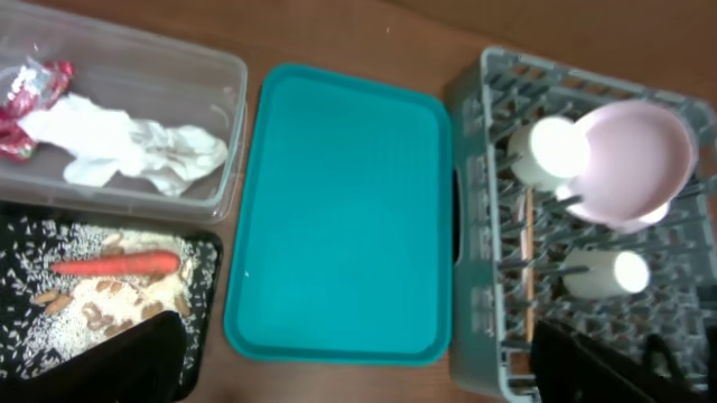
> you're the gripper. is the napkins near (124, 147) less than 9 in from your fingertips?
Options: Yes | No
No
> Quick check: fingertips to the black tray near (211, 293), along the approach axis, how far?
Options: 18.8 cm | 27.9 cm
27.9 cm
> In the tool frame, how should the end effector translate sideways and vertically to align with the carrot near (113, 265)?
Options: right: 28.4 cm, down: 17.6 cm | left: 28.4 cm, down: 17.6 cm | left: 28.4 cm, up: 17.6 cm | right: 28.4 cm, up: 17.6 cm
left: 28.4 cm, down: 17.6 cm
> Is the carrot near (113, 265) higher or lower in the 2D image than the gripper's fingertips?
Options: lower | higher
higher
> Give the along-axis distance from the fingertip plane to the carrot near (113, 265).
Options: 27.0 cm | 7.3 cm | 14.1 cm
27.0 cm
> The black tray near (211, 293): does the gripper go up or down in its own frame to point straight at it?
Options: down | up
down
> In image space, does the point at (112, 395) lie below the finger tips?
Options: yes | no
yes
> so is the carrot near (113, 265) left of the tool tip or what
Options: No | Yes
Yes
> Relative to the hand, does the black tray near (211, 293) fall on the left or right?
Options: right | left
left
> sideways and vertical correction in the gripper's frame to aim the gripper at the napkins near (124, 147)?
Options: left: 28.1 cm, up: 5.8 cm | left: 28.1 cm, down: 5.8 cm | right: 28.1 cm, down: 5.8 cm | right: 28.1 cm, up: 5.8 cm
left: 28.1 cm, down: 5.8 cm
